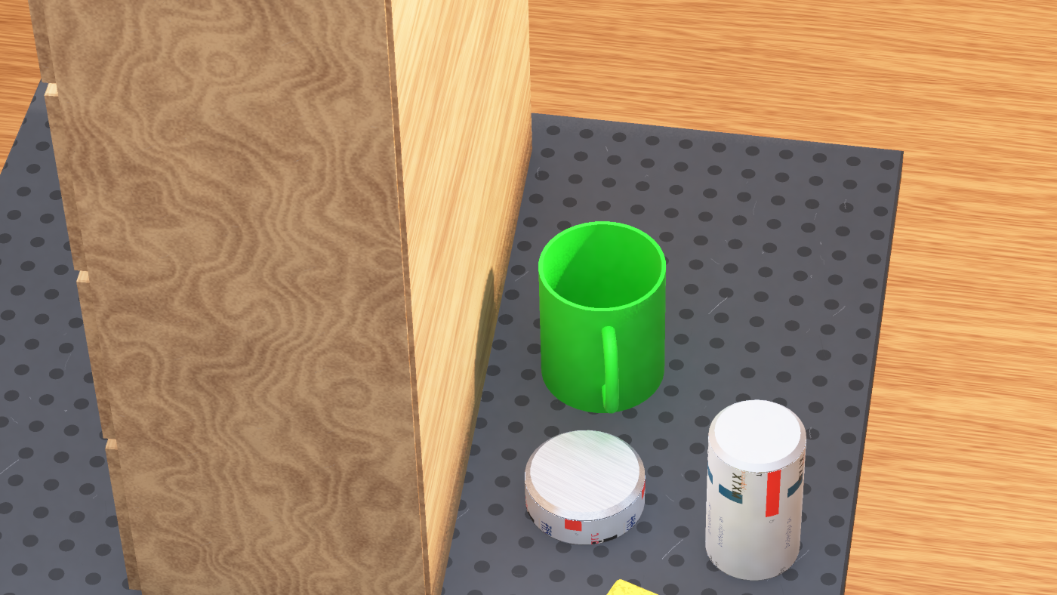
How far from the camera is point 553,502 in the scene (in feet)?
7.299

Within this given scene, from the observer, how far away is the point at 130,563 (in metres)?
2.193

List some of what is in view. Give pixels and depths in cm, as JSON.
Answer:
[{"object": "can", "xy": [584, 487], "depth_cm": 223.4}]

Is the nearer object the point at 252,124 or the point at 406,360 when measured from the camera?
the point at 252,124

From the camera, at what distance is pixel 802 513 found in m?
2.259

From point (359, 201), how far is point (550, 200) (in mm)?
601

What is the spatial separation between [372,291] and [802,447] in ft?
1.162

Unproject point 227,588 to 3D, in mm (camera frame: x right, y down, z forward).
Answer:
(-207, 200, 2185)

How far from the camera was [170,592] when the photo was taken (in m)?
2.197

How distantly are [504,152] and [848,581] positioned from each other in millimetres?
910

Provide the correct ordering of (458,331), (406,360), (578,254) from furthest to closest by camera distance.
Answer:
(578,254), (458,331), (406,360)

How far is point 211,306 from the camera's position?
6.515 ft

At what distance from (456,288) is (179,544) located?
25.6cm

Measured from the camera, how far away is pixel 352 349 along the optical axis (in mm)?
1996

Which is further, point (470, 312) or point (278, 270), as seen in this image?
point (470, 312)

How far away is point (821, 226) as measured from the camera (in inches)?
97.00

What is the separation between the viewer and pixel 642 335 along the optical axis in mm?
2287

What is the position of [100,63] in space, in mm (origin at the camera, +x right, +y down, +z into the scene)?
(-249, -136, 1851)
